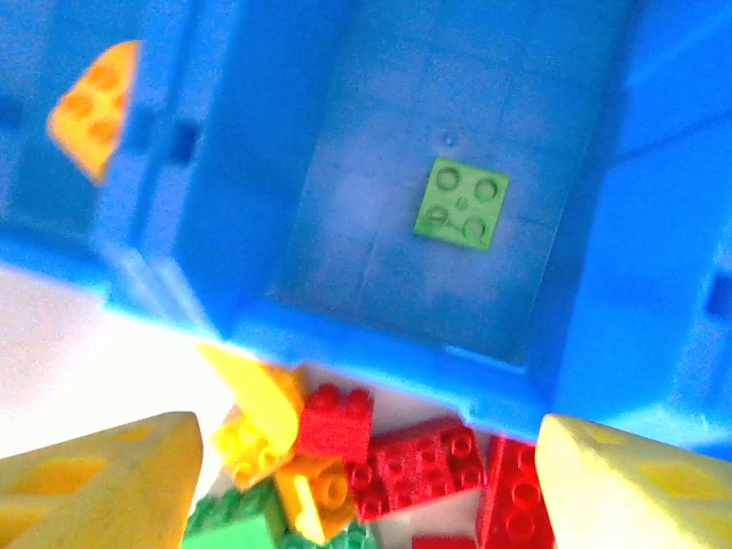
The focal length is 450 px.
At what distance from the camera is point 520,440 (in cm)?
20.4

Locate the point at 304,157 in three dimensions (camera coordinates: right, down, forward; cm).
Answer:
(-2.8, -5.5, 21.0)

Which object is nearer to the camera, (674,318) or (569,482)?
(569,482)

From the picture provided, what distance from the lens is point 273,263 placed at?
21.1 cm

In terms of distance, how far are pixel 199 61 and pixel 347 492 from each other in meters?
0.19

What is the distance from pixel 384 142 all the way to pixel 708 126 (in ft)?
0.43

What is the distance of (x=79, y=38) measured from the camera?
0.749 ft

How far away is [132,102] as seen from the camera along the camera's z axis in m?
0.12

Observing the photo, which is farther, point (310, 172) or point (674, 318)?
point (310, 172)

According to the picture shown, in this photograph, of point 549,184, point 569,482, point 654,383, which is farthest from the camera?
point 549,184

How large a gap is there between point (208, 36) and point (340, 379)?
162mm

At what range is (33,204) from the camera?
0.23 meters

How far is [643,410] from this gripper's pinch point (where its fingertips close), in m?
0.08

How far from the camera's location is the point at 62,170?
0.759ft

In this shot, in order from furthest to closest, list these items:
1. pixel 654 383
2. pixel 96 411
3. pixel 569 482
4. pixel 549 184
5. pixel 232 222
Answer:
pixel 96 411 → pixel 549 184 → pixel 232 222 → pixel 654 383 → pixel 569 482

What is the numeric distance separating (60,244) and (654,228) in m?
0.23

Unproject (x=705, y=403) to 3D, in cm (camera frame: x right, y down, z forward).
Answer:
(8.3, 3.1, 10.9)

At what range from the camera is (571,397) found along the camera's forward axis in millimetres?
154

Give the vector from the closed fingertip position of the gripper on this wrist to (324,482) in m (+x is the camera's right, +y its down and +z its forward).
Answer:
(-0.020, 0.063, 0.114)

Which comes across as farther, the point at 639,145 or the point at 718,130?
the point at 639,145

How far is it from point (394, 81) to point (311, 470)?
18.8cm

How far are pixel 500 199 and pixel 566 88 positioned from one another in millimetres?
62

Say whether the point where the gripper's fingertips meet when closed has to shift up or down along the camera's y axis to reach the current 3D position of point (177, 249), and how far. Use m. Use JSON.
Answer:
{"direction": "up", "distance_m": 0.040}

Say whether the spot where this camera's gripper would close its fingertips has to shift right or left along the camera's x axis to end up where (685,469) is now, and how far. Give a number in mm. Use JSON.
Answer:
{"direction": "right", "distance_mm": 49}

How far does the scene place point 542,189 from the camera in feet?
0.70

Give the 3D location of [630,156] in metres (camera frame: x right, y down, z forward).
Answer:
(0.100, -0.044, 0.166)

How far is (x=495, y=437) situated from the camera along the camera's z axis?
21.0 cm
